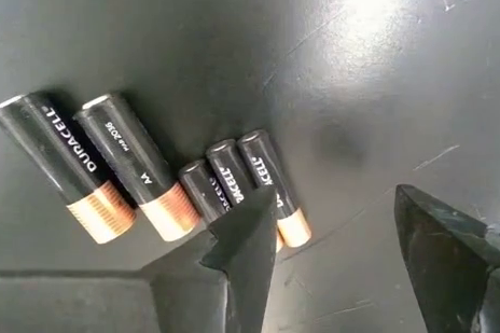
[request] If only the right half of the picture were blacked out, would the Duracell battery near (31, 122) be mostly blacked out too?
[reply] no
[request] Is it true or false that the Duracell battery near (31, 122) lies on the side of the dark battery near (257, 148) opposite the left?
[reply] false
